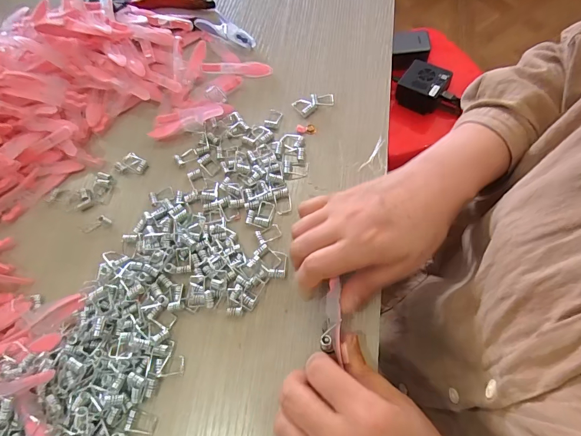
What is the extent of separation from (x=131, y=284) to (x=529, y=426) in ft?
0.948

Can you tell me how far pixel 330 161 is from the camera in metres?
0.347

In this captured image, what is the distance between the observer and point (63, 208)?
0.368 meters

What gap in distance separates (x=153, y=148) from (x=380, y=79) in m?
0.246

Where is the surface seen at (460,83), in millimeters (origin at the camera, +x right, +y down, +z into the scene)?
(499, -395, 1074)

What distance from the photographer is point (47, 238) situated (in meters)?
0.360

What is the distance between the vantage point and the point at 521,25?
1371 mm

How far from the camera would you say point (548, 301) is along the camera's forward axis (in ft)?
0.621

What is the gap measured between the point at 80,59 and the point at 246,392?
1.294 feet

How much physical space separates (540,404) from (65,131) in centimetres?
43.8

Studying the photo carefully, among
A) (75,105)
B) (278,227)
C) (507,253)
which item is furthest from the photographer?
(75,105)

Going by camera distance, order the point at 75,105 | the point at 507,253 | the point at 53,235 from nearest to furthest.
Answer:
the point at 507,253, the point at 53,235, the point at 75,105

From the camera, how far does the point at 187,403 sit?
0.278 meters

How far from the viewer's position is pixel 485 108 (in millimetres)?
315

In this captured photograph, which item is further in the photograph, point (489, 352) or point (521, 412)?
point (489, 352)

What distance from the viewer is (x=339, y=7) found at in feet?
1.398

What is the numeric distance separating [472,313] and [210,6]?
17.59 inches

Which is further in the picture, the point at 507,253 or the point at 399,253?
the point at 399,253

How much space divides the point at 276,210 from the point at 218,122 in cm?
11.9

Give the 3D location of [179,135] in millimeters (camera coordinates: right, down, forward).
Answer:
(-115, -85, 378)

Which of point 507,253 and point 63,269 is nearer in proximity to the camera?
point 507,253

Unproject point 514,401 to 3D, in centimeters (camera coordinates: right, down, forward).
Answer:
(11.9, 9.8, 19.5)

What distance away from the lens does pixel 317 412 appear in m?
0.218
